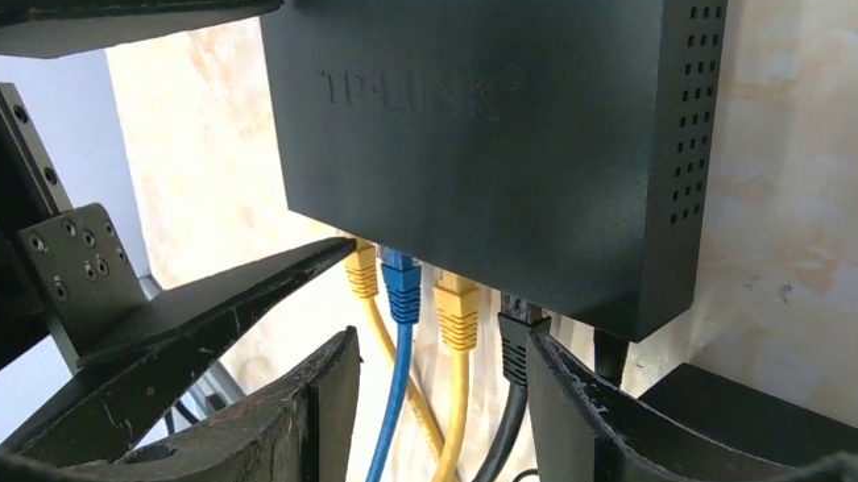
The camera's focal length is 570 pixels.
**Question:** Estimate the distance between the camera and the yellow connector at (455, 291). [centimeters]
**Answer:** 17.9 cm

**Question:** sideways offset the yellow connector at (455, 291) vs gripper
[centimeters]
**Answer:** 0.3 cm to the right

